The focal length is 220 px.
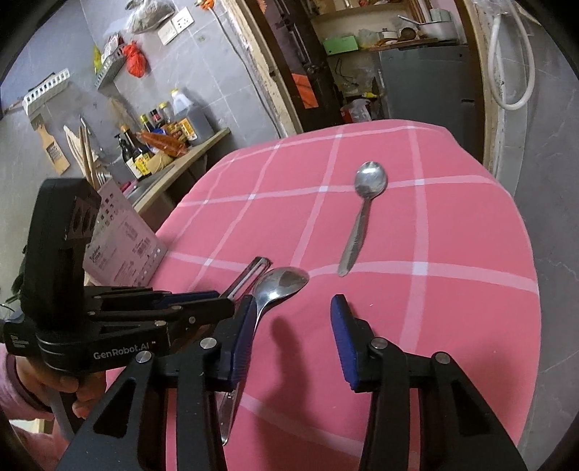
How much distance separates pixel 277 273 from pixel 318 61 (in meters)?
1.53

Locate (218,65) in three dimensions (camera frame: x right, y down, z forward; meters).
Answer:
(-0.244, -0.604, 0.544)

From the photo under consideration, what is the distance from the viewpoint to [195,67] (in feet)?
1.82

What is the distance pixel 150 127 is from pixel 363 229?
105.4 cm

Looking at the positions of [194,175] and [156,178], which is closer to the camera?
[156,178]

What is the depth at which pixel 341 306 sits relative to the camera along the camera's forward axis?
0.10 meters

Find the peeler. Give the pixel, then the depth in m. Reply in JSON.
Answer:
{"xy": [253, 268], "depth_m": 0.191}

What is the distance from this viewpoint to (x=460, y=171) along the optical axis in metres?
0.16

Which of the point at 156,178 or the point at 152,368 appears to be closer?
the point at 152,368

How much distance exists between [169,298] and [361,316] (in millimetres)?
139

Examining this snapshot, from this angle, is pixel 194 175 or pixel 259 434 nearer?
pixel 259 434

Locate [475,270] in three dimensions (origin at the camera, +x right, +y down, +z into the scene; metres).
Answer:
(0.113, 0.016, 0.101)

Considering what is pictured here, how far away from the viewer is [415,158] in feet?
0.64

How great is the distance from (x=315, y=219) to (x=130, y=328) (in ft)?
0.57

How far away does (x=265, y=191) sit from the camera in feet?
0.92

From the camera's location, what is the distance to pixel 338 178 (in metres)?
0.23

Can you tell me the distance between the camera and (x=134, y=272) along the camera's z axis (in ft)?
0.77

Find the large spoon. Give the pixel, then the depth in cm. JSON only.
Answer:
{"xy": [284, 280], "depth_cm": 15.9}

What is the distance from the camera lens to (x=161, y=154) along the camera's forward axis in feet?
2.28
